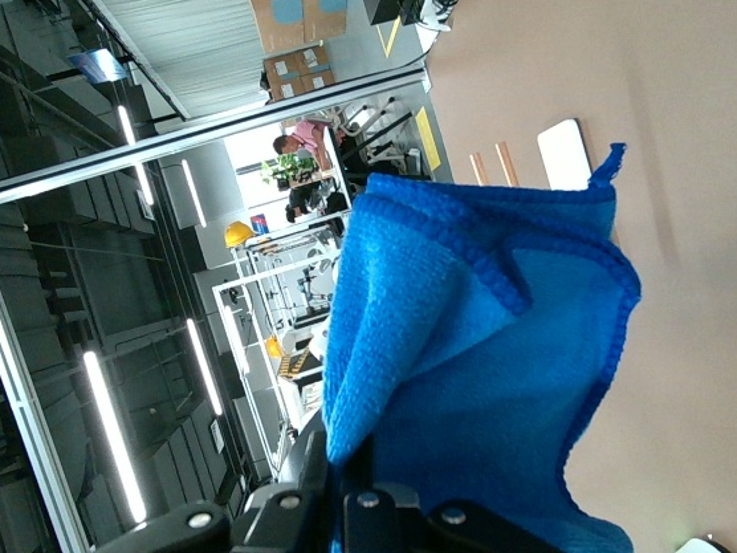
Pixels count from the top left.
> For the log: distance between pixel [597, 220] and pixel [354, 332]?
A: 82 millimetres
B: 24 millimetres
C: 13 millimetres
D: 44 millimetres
A
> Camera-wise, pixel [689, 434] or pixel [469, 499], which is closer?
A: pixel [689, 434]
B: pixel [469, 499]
B
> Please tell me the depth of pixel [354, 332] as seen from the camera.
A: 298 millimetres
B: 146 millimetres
B
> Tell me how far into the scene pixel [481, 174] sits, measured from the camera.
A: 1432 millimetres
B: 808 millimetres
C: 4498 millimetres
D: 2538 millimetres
B
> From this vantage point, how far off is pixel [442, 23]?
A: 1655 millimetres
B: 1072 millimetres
B
